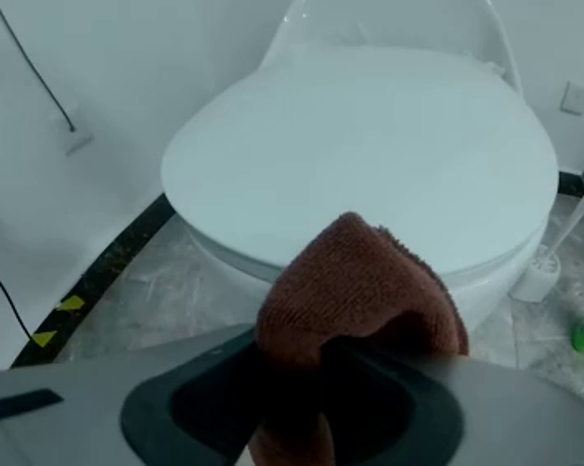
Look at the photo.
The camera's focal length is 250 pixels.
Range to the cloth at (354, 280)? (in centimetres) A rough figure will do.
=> Roughly 7 cm.
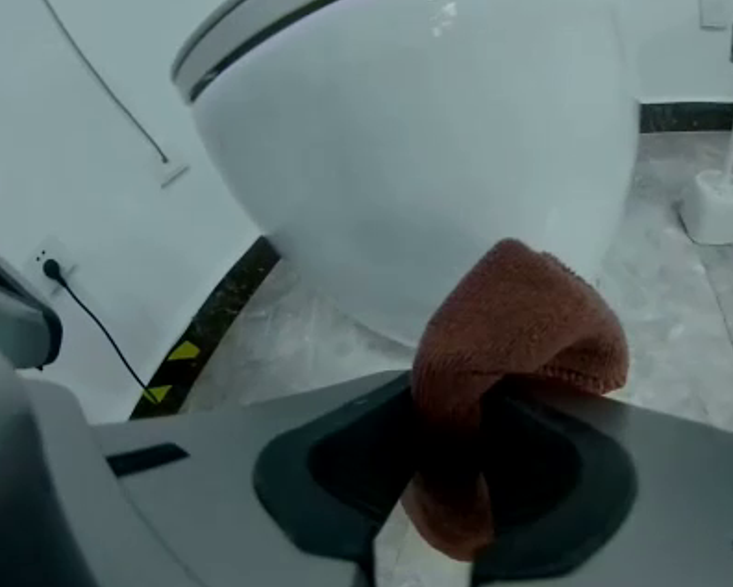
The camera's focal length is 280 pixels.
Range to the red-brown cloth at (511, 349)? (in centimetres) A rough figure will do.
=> Roughly 7 cm.
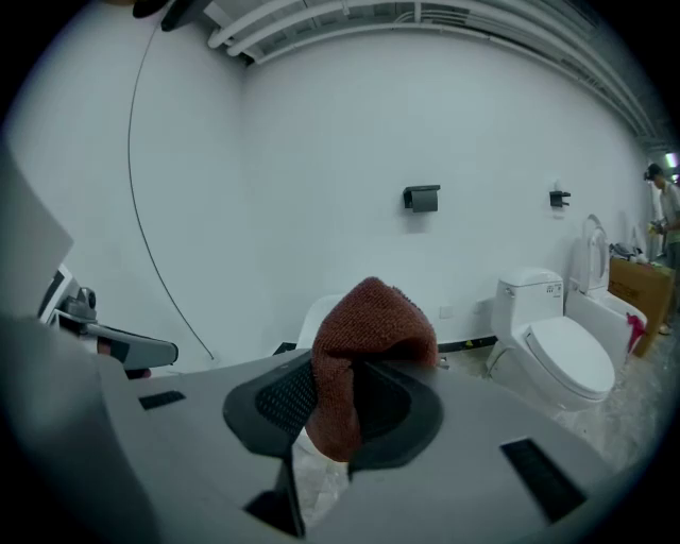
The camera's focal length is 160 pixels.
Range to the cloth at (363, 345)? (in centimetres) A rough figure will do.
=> Roughly 7 cm.
